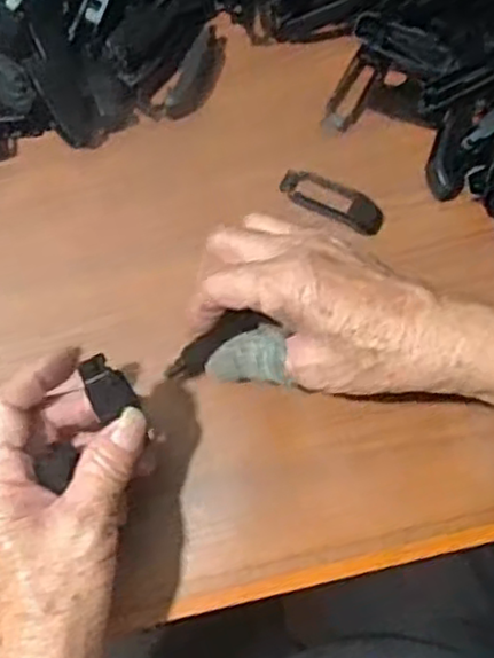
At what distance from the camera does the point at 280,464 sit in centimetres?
39.4

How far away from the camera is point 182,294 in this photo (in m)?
0.43

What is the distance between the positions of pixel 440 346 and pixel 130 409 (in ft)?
0.44

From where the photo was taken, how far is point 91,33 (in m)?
0.44

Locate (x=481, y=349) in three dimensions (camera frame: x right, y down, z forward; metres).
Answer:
(0.097, 0.009, 0.334)

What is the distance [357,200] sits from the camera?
435 mm

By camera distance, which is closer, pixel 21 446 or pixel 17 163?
pixel 21 446

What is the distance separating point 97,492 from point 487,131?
0.27 metres

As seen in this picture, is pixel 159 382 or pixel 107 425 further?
pixel 159 382

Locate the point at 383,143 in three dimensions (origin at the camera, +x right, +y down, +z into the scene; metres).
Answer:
(0.076, -0.103, 0.460)

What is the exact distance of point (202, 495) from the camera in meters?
0.39

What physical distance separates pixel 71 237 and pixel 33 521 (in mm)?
174

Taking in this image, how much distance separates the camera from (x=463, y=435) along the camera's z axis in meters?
0.42

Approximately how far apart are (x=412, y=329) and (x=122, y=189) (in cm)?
18.7

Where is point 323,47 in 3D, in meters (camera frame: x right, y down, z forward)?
(0.044, -0.161, 0.475)

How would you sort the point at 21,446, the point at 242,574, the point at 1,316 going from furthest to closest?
1. the point at 1,316
2. the point at 242,574
3. the point at 21,446

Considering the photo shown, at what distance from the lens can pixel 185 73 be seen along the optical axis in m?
0.46

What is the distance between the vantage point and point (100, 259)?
0.43 metres

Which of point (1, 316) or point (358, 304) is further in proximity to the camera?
point (1, 316)

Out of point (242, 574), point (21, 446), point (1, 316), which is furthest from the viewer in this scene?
point (1, 316)

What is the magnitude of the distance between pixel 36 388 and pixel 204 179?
0.17 m

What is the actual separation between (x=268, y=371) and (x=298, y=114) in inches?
6.52

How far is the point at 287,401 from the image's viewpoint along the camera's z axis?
400 millimetres
